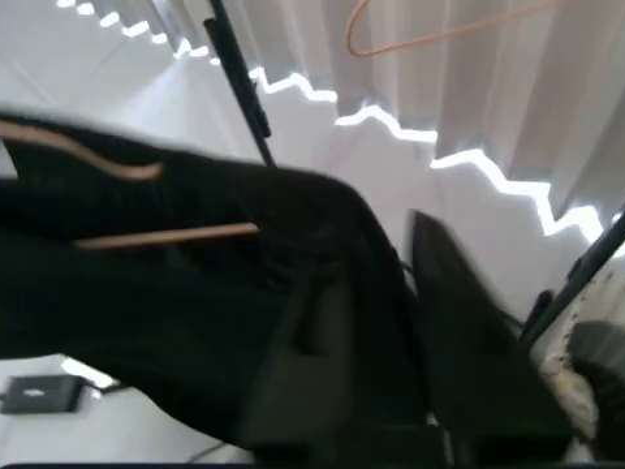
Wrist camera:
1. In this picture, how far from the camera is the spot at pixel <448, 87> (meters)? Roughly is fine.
1.16m.
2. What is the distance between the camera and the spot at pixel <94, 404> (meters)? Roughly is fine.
1.18m.
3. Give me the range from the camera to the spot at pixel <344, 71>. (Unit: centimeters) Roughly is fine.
136cm.
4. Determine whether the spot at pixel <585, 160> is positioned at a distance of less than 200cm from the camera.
Yes.
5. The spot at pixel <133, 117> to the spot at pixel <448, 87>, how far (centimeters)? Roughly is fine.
123cm.
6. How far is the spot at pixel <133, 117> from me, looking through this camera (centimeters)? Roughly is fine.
172cm.
